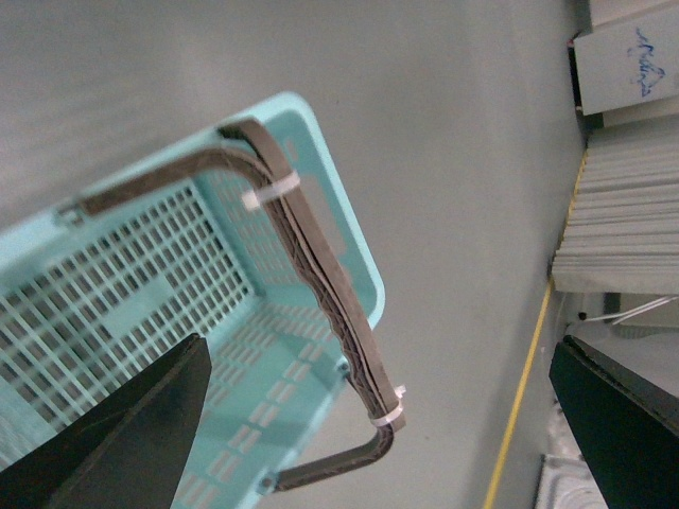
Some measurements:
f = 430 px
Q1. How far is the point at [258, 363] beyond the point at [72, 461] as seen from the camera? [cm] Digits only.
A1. 44.5

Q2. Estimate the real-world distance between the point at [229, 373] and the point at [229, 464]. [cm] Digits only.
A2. 12.8

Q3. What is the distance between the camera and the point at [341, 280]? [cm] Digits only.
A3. 23.7

